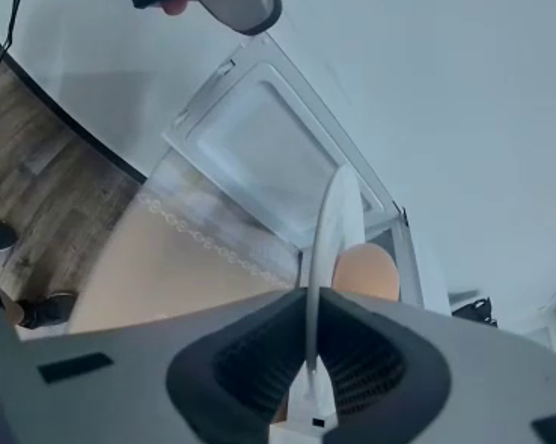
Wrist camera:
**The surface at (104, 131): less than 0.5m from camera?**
No

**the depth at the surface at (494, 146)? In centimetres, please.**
51.3cm

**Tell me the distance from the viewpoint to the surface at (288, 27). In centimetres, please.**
40.3cm

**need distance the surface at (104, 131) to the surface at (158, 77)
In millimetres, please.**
424mm

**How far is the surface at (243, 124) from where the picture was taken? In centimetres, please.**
29.3cm

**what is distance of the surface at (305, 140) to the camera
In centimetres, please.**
29.3cm

